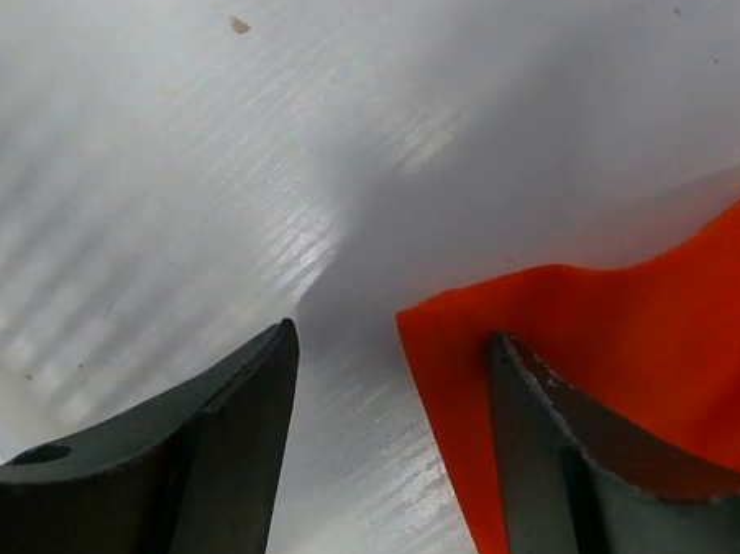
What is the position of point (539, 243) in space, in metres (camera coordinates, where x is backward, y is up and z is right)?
(-0.143, 0.008, 0.038)

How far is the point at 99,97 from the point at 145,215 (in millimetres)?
29

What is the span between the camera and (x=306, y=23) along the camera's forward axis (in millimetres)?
140

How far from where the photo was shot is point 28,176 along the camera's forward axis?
0.161m

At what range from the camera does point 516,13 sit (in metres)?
0.132

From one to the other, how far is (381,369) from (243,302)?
3.7cm

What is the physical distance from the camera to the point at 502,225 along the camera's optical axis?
0.472ft

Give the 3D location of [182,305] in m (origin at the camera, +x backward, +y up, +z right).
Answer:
(-0.163, -0.007, -0.046)

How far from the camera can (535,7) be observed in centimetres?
13.1

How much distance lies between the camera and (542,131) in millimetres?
137

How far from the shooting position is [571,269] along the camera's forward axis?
0.466 ft

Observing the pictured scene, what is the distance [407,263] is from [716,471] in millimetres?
89

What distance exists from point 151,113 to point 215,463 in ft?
0.298

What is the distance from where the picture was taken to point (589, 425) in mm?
88

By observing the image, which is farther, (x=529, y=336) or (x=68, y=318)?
(x=68, y=318)

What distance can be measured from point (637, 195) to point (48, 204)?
0.458 ft

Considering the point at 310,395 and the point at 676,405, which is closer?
the point at 676,405

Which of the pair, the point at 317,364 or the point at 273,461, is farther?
the point at 317,364

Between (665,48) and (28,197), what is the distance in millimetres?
152

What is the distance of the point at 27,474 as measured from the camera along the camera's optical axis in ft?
0.208

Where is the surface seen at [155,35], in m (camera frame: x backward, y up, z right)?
(-0.147, 0.055, -0.048)
